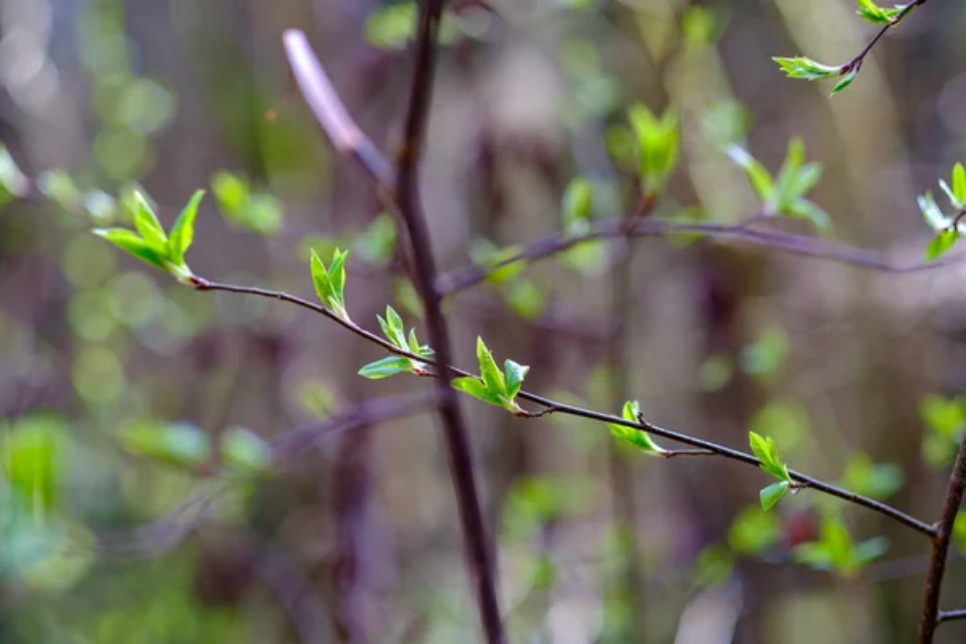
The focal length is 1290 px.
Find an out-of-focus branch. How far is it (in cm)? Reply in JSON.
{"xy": [709, 234], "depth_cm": 39.8}
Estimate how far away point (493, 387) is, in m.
0.29
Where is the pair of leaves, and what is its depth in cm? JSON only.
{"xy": [156, 237], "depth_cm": 30.2}
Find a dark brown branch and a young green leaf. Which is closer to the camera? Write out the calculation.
Dark brown branch: pixel (582, 412), depth ≈ 27.4 cm
Young green leaf: pixel (654, 147), depth ≈ 38.9 cm
Depths: 27.4 < 38.9
Closer: dark brown branch
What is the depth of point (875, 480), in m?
0.42
